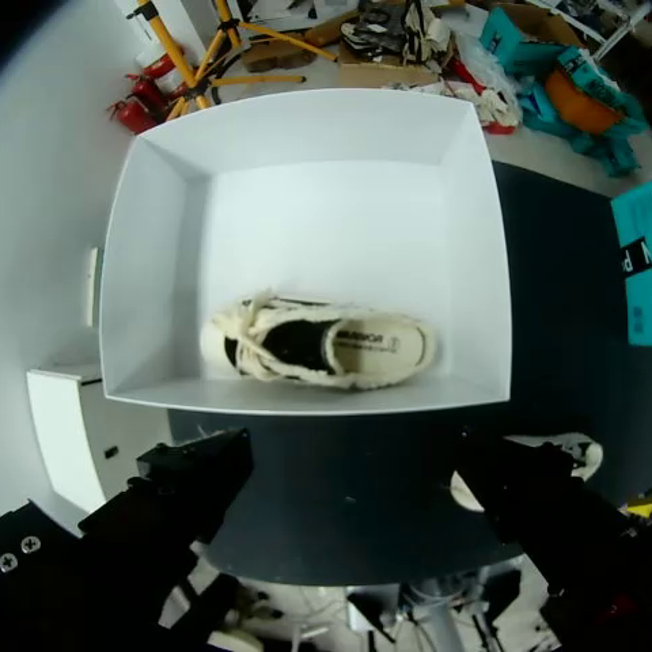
Give me the width of the shoe at column 268, row 338, please.
(A) 0.076 m
(B) 0.044 m
A
What distance separates the shoe at column 268, row 338 from the camera?
(A) 1.359 m
(B) 0.619 m
(C) 0.128 m
(D) 0.282 m
D
For this image, determine the depth of the shoebox at column 352, row 196.
(A) 0.608 m
(B) 0.341 m
(C) 0.191 m
(D) 1.085 m
B
